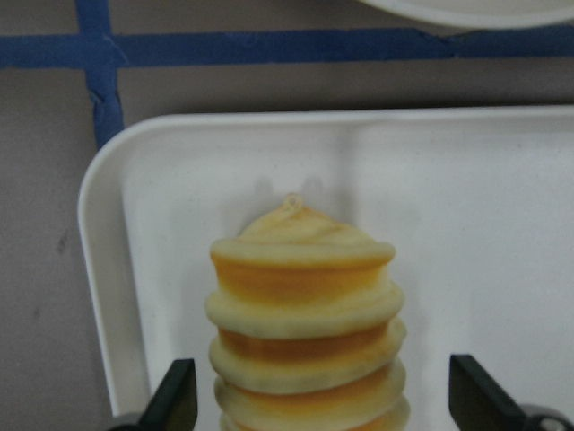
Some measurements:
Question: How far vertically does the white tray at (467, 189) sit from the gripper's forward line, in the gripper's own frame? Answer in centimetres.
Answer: up by 6.8 centimeters

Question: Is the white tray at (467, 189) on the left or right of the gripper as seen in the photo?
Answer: right

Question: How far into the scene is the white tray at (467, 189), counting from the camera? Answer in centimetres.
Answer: approx. 14.9 centimeters

